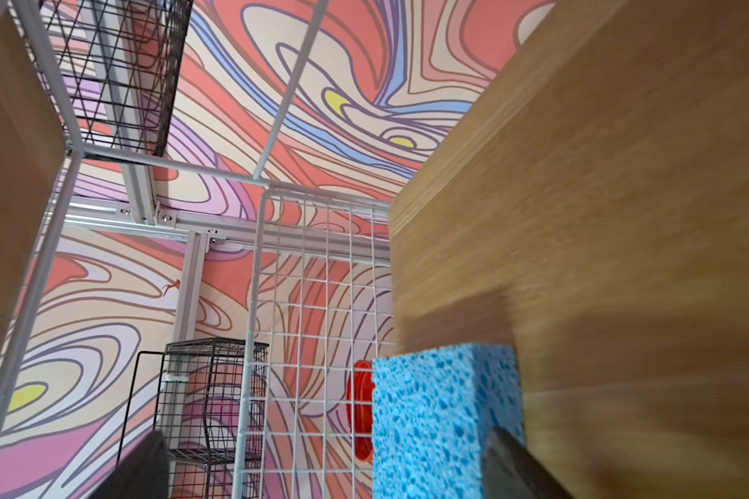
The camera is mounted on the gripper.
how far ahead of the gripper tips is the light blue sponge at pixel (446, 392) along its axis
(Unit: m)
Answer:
Estimated 0.026 m.
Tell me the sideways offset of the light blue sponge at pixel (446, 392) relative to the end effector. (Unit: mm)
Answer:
About 39 mm right, I think.
